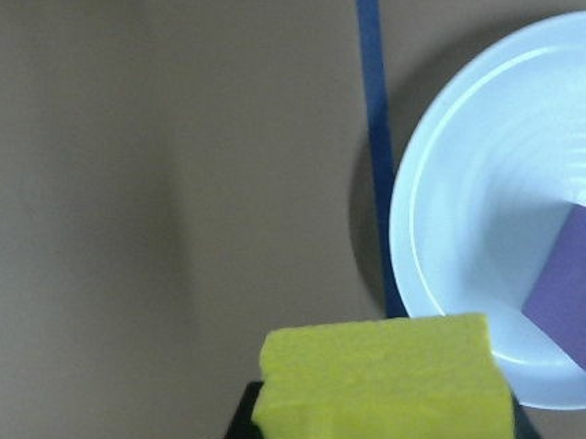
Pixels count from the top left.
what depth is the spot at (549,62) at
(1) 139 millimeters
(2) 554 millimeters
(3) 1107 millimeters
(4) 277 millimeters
(4) 277 millimeters
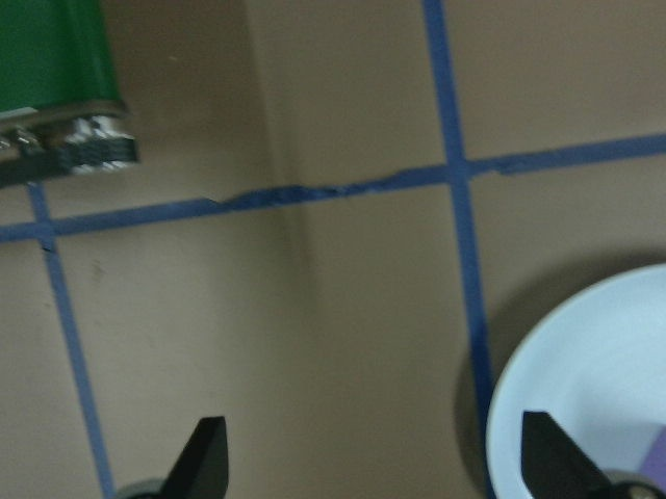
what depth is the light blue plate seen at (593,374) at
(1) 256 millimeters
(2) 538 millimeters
(1) 256 millimeters
